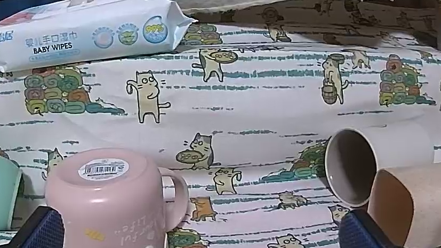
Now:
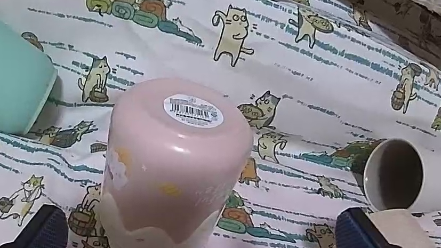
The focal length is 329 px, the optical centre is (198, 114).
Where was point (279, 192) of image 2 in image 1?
[237, 219]
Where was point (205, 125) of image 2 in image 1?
[111, 176]
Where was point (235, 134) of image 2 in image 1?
[139, 176]
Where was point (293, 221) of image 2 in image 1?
[252, 240]
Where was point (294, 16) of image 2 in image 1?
[196, 59]
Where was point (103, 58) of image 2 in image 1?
[55, 150]
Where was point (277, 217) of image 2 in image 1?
[235, 242]
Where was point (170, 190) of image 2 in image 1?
[95, 235]
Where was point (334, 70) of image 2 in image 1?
[251, 92]
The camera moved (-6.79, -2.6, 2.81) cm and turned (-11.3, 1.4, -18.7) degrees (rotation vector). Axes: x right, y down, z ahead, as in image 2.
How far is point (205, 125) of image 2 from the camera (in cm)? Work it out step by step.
Match in image 1: (111, 176)
Lens distortion: small
Corrected for the turn = (111, 176) rotated by (11.3, -1.4, 18.7) degrees = (98, 79)
Shift in x = 98 - 205 = -107 px
Pixels from centre = 98 - 198 = -100 px
Depth = (focal length * move right - pixels from centre * move ahead) / shift = (329 * (-6.79) - (-100) * 2.81) / (-107) = (-2233.91 - (-281)) / (-107) = -1952.91 / (-107) = 18.3 cm
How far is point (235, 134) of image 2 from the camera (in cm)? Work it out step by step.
Match in image 1: (139, 176)
Lens distortion: small
Corrected for the turn = (139, 176) rotated by (11.3, -1.4, 18.7) degrees = (125, 88)
Shift in x = 125 - 235 = -110 px
Pixels from centre = 125 - 198 = -73 px
Depth = (focal length * move right - pixels from centre * move ahead) / shift = (329 * (-6.79) - (-73) * 2.81) / (-110) = (-2233.91 - (-205.13)) / (-110) = -2028.78 / (-110) = 18.4 cm
